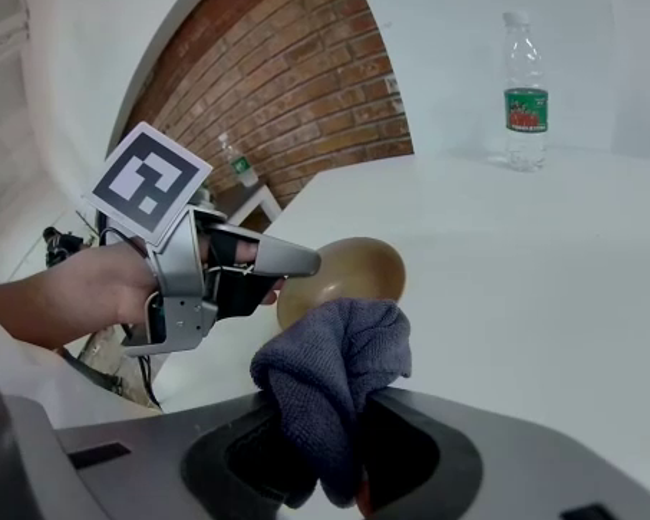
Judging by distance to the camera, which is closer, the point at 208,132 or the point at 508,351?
the point at 508,351

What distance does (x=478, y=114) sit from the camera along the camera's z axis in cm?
29.3

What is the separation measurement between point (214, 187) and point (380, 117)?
2.833 feet

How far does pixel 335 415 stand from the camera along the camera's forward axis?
0.249 feet

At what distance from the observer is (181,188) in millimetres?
122

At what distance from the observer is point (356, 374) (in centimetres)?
9.1

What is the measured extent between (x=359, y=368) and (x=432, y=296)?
0.12m

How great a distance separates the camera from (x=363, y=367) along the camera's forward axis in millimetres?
92

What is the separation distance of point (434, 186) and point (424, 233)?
0.373ft

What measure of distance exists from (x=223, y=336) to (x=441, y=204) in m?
0.34

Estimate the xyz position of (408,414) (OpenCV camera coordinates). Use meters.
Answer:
(0.030, 0.056, 0.064)

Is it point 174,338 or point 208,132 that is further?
point 208,132

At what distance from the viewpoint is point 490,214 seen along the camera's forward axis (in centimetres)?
21.8

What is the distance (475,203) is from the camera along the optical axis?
0.24 metres

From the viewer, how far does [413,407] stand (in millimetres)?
68

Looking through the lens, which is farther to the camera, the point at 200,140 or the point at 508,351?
the point at 200,140

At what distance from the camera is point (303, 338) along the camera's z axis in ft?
0.30

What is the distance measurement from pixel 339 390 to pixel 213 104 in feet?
3.18

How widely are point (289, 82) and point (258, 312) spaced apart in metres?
0.66

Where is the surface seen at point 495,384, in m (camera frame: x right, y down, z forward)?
(0.119, 0.085, 0.110)

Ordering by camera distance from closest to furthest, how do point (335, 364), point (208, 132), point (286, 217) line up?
point (335, 364) → point (286, 217) → point (208, 132)

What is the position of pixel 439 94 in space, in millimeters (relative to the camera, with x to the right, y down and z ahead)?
(198, -299, 305)

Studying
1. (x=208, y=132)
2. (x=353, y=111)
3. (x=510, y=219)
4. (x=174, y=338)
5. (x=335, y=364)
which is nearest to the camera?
(x=335, y=364)
